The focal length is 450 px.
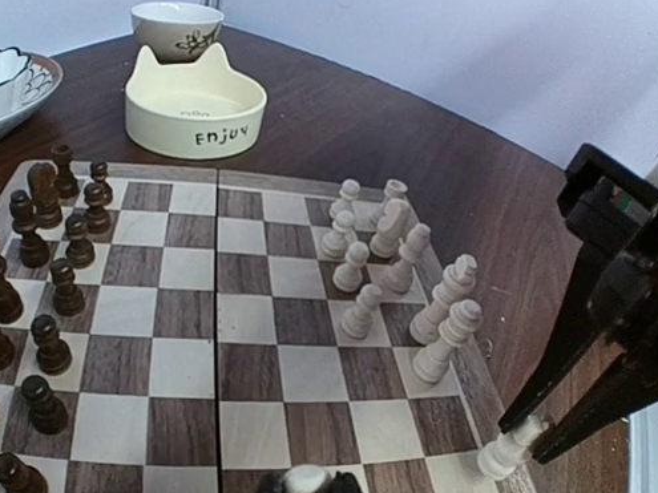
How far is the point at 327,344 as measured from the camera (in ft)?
0.699

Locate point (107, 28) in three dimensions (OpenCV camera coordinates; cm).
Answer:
(-32.6, -32.9, 55.7)

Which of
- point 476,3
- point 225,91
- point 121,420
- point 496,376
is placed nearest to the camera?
point 121,420

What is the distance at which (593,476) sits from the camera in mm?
214

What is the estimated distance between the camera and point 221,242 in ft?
0.808

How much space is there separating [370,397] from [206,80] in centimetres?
35.4

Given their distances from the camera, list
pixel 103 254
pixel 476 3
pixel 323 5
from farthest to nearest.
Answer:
pixel 323 5, pixel 476 3, pixel 103 254

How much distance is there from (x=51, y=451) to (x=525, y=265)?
14.21 inches

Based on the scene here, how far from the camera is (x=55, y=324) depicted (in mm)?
151

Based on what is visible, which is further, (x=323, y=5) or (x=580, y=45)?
(x=323, y=5)

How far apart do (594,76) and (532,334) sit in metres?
0.463

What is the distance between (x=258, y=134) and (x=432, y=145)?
203mm

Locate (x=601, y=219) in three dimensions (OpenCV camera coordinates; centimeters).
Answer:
(8.8, -0.9, 12.6)

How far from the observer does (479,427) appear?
0.649 ft

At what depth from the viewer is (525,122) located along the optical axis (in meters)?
0.628

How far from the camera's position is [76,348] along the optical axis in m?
0.171

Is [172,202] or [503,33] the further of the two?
[503,33]

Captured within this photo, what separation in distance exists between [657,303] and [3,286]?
0.221m

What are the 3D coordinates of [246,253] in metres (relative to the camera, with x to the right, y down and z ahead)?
(-0.046, 0.004, 0.246)

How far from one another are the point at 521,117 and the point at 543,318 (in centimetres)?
42.2

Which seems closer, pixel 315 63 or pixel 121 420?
pixel 121 420

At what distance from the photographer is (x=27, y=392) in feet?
0.412

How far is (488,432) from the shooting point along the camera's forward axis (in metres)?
0.197
